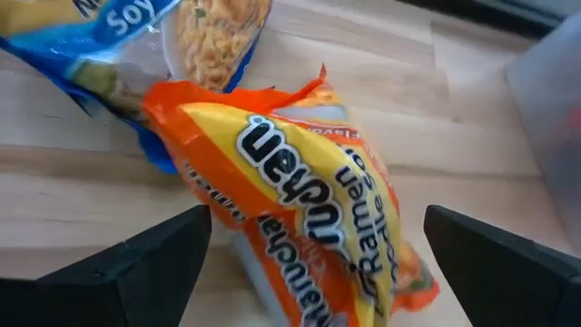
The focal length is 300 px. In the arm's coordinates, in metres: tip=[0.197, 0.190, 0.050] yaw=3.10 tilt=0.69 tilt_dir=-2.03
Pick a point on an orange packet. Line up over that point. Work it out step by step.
Orange packet: pixel (309, 209)
Where the gripper would land: (320, 217)
Offset right in the image ~ -0.007 m
Offset up in the image ~ 0.002 m
Image right, in the arm's axes = (cos(yaw), sin(yaw)) = (cos(3.10), sin(3.10)) = (-0.999, 0.042)
Image up, in the arm's axes = (-sin(yaw), cos(yaw)) = (-0.042, -0.999)
Move = offset right * image right + offset up * image up = -0.007 * (-0.999, 0.042) + 0.002 * (-0.042, -0.999) = (0.007, -0.002) m
New position = tip + move = (0.197, 0.190) + (0.007, -0.002) = (0.204, 0.188) m
Distance to move = sqrt(0.007**2 + (-0.002)**2) = 0.007 m
Lined up to begin with (within 0.02 m)? 0.007 < 0.02, so yes
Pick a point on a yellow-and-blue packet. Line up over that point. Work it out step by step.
Yellow-and-blue packet: pixel (155, 45)
Where the gripper would land: (320, 217)
Offset right in the image ~ -0.067 m
Offset up in the image ~ 0.072 m
Image right, in the arm's axes = (cos(yaw), sin(yaw)) = (cos(3.10), sin(3.10)) = (-0.999, 0.042)
Image up, in the arm's axes = (-sin(yaw), cos(yaw)) = (-0.042, -0.999)
Move = offset right * image right + offset up * image up = -0.067 * (-0.999, 0.042) + 0.072 * (-0.042, -0.999) = (0.064, -0.075) m
New position = tip + move = (0.197, 0.190) + (0.064, -0.075) = (0.261, 0.115) m
Distance to move = sqrt(0.064**2 + (-0.075)**2) = 0.099 m
Lined up to begin with (within 0.02 m)? 0.099 >= 0.02, so no
